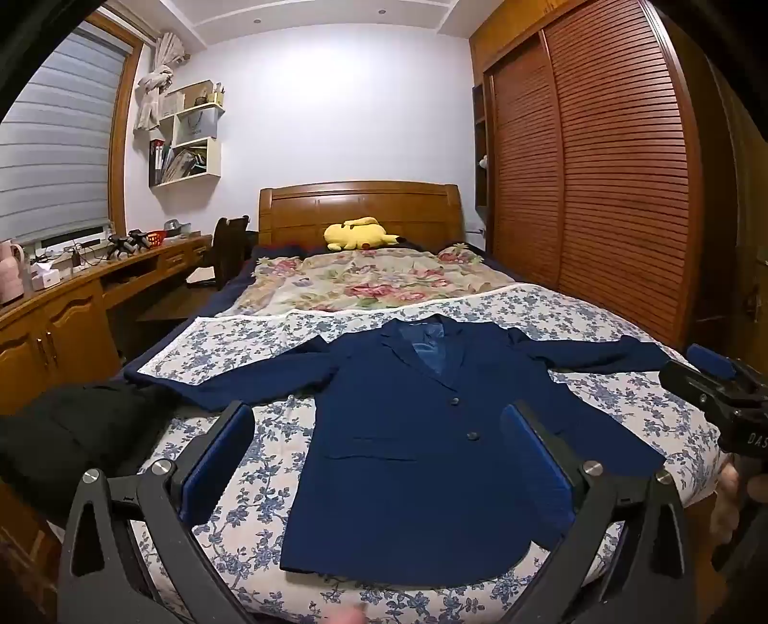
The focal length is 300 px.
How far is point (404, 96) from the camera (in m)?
1.778
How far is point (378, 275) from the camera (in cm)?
148.6
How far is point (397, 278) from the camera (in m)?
1.422
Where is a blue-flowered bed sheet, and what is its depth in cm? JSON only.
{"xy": [624, 398], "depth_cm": 43.1}
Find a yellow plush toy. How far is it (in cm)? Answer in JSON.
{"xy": [358, 234], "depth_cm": 182.5}
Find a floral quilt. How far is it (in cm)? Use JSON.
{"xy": [365, 278], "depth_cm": 142.7}
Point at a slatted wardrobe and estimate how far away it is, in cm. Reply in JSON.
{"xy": [600, 168], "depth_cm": 78.7}
